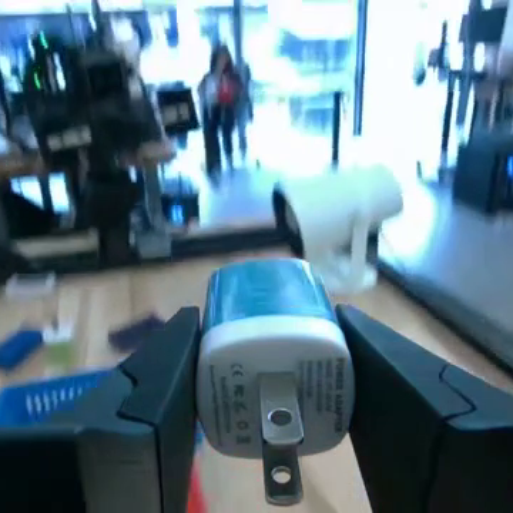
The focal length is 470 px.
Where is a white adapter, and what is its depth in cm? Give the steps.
Pixel: (277, 371)
Edges: (197, 381), (352, 381)
Size in pixels = 352 − 197 = 155 px
Actual size ≈ 2.9 cm
Depth = focal length × actual size / size in pixels = 470 × 2.9 / 155 = 8.8 cm
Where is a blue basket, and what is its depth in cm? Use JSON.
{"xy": [32, 399], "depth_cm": 39.0}
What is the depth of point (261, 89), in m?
3.826
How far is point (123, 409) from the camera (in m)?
0.062
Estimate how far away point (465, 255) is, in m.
2.738
